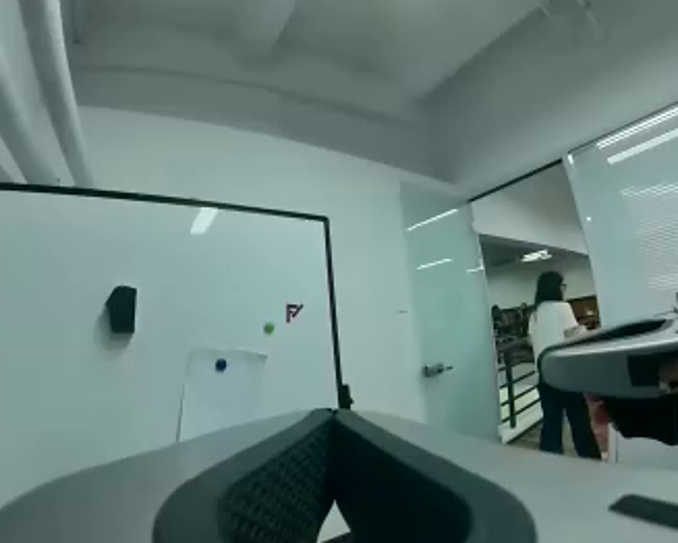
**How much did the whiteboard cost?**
The photo can't tell us that.

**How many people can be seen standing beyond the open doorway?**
There is one person beyond the doorway.

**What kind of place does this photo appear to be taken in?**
It looks like an indoor office or meeting room with glass walls.

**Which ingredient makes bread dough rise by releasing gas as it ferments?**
Yeast

**Point (509,363) is less than 4 feet from camera, true? Yes or no?**
No

**In terms of distance to the camera, which is greater: the paper at (224,394) or point (299,181)? Use a full sentence.**
Comparing point (299,181) and the paper at (224,394), the more distant object is point (299,181).

